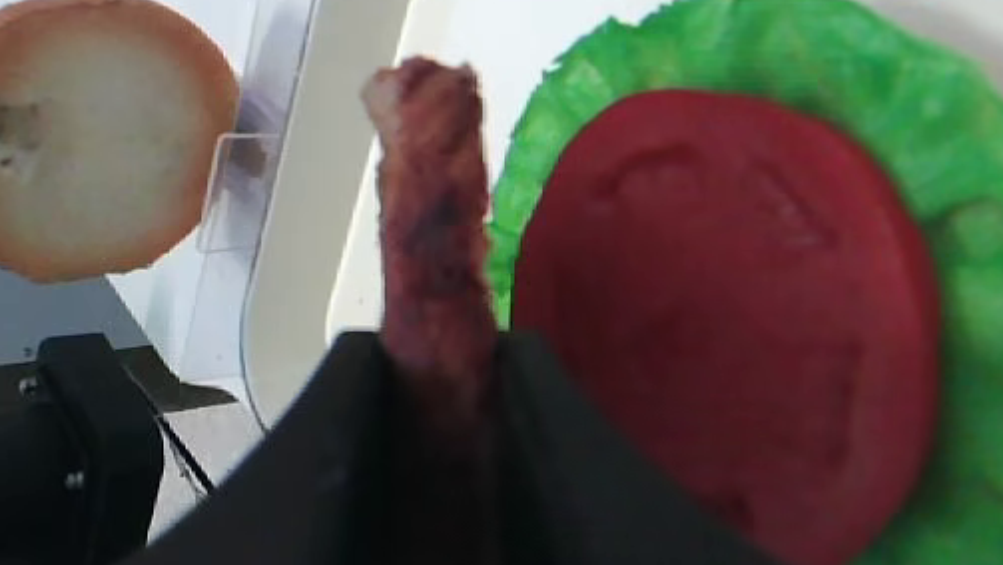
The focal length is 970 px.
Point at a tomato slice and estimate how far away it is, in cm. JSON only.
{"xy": [724, 270], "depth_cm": 15.6}
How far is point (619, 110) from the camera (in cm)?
17.2
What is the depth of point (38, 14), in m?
0.276
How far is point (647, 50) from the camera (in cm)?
17.5
